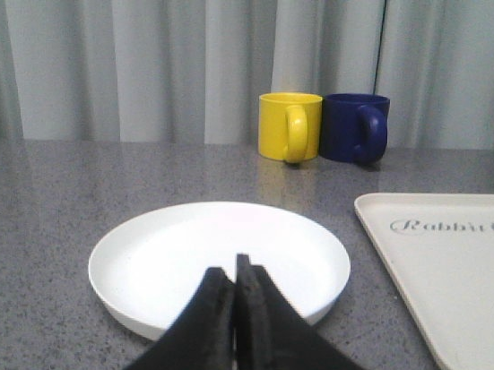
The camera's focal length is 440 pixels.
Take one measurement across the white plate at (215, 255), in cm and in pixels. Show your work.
Physical span ~ 18.0 cm
Opposite edges: (88, 280), (347, 253)
Apparent span = sqrt((347 - 88)**2 + (280 - 253)**2) = 260 px
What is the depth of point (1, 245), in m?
0.37
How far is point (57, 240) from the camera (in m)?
0.38
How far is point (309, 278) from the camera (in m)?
0.32
